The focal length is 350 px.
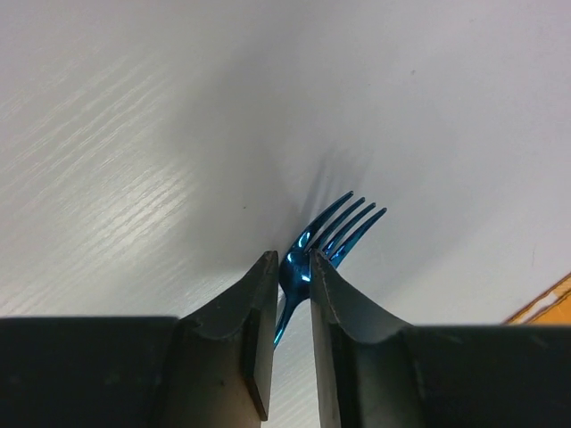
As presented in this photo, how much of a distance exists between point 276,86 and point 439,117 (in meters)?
0.069

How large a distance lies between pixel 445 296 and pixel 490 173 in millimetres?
63

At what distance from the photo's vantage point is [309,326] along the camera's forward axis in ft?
0.540

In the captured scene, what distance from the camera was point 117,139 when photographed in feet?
0.414

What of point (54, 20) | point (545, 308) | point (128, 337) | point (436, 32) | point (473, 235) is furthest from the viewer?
point (545, 308)

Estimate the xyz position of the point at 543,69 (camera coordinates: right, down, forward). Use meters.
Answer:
(0.108, -0.062, 0.146)

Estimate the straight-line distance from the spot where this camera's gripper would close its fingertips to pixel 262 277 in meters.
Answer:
0.042

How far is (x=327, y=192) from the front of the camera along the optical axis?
146 millimetres

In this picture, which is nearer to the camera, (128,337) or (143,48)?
(128,337)

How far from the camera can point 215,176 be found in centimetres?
13.6

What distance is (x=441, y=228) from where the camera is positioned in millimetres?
161

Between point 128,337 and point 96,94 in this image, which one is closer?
point 128,337

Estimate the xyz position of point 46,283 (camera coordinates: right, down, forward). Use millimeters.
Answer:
(-97, 27, 137)

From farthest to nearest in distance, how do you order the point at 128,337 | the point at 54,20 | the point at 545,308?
the point at 545,308
the point at 54,20
the point at 128,337

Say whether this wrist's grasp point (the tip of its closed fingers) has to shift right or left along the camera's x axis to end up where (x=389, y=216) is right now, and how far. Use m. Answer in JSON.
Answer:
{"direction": "right", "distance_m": 0.043}

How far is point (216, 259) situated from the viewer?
146 millimetres

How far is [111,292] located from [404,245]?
0.129 metres

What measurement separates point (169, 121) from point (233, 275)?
0.221 feet

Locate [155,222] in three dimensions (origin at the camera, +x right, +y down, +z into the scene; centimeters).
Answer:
(-5.3, 0.3, 13.8)

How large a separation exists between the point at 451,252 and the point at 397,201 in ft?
0.132

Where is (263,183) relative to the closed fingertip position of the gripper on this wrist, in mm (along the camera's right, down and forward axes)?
(-12, -32, -9)

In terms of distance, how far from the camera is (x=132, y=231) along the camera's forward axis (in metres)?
0.137

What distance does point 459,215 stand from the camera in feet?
0.525

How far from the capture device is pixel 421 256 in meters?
0.163

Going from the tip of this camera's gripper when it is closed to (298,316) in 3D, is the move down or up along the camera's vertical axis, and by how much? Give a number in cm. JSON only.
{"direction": "down", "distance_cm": 2.8}

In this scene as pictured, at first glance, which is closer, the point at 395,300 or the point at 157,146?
the point at 157,146

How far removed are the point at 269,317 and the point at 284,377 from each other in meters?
0.081
